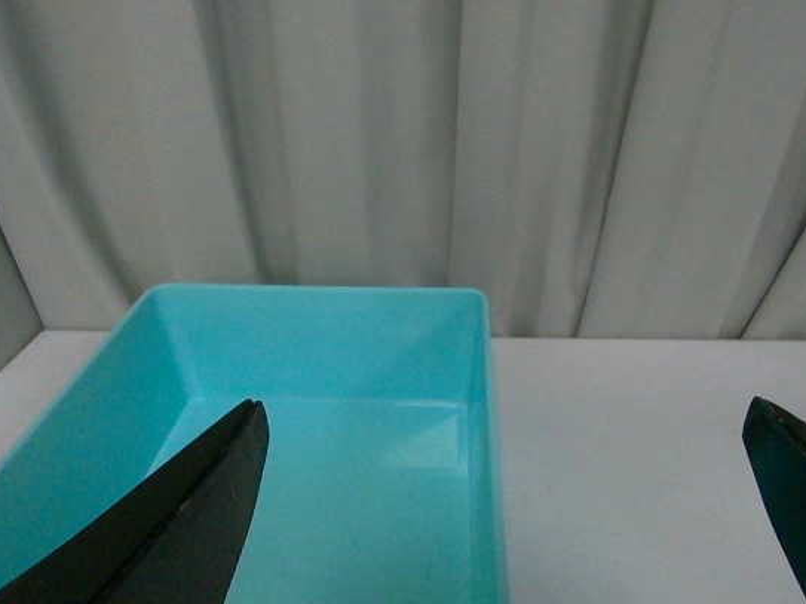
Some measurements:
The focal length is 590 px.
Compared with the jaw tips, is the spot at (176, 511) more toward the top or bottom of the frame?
Bottom

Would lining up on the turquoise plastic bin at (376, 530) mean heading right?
No

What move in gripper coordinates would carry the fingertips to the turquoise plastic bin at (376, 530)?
Left: 0.051 metres / down: 0.253 metres / forward: 0.166 metres

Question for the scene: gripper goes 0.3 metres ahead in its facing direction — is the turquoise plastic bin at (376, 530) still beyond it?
No

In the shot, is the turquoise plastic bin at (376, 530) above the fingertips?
No

